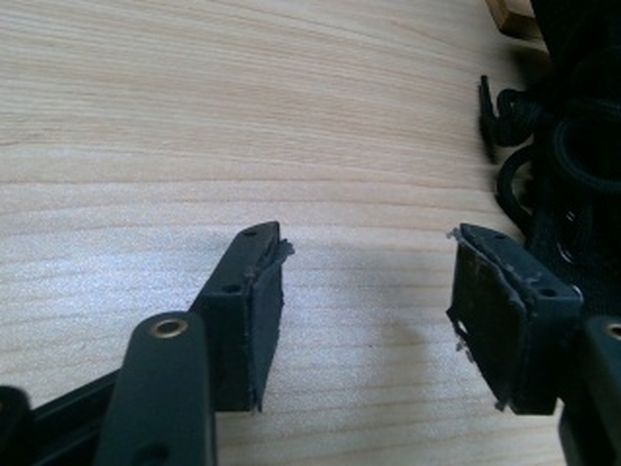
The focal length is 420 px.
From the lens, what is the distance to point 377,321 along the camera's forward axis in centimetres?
11.8

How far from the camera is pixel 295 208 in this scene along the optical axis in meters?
0.13

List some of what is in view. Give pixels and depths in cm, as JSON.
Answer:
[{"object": "counter", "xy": [160, 125], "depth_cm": 13.8}]

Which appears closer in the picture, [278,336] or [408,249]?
[278,336]

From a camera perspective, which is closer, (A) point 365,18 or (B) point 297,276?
(B) point 297,276

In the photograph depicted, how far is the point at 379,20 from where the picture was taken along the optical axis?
0.20 m

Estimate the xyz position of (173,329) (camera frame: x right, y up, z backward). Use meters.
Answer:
(-0.022, -0.015, -0.068)

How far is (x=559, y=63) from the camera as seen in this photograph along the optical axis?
0.426ft

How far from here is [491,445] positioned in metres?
0.11

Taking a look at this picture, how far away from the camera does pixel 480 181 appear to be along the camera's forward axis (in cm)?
15.4

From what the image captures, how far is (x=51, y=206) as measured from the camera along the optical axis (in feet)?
0.39

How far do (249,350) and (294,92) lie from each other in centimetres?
11.3

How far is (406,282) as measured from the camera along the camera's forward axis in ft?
0.41

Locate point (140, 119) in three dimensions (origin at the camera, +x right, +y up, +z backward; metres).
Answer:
(-0.055, 0.037, -0.138)

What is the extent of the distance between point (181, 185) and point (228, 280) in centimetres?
6.4

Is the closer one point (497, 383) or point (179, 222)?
point (497, 383)

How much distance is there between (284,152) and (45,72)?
8.2cm

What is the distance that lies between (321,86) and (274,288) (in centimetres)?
10.3
